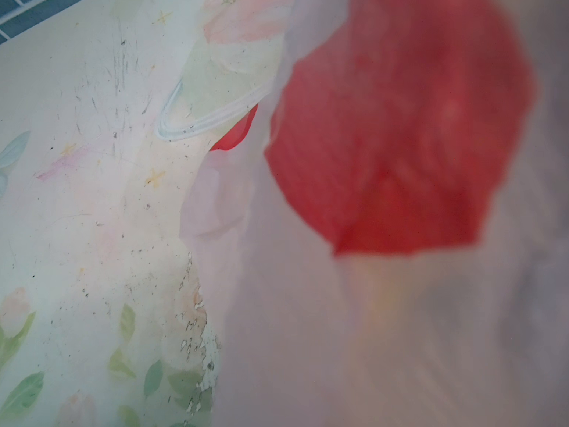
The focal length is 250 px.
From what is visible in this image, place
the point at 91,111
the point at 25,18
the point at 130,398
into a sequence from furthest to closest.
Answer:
the point at 25,18, the point at 91,111, the point at 130,398

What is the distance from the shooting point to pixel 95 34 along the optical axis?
0.352 meters

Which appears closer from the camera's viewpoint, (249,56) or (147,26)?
(249,56)

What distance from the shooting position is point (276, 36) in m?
0.281

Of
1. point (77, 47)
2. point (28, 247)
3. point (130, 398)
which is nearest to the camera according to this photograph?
point (130, 398)

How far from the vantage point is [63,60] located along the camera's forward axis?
35.0 cm

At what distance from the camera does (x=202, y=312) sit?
0.206 metres

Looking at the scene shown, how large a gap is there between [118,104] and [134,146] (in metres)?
0.066

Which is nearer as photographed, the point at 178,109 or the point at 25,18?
the point at 178,109

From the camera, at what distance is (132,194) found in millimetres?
258

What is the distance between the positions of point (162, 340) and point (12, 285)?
0.185m

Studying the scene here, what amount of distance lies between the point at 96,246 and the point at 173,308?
10.8cm

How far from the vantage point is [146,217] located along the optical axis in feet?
0.807

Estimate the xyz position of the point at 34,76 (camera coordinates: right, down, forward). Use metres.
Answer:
(-0.338, -0.173, 0.353)

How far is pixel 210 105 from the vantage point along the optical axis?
0.890 feet

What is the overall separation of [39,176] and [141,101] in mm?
142

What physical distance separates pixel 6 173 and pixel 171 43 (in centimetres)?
24.6

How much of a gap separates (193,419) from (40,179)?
0.301 meters

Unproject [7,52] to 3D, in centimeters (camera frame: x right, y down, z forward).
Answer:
(-40.3, -22.0, 38.3)

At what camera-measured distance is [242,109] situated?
0.260 m

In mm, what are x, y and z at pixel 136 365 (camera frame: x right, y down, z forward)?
(-125, 119, 204)

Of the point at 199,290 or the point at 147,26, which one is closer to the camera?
the point at 199,290

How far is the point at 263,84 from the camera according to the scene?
264mm
